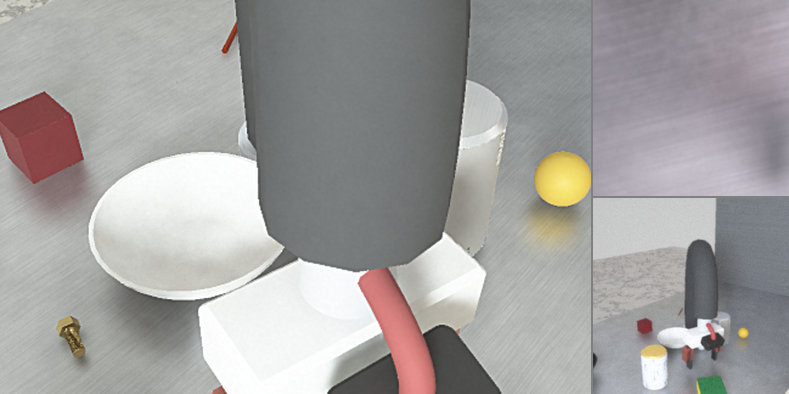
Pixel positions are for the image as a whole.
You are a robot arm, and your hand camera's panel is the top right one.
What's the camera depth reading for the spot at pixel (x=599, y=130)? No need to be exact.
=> 12 centimetres
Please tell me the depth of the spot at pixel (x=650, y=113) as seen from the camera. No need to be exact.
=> 12 centimetres
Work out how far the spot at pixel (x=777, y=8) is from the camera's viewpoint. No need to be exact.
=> 11 centimetres
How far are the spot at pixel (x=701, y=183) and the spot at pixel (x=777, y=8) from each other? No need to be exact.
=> 5 centimetres
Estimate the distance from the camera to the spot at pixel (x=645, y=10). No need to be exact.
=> 11 centimetres
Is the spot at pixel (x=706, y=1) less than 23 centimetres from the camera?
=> yes
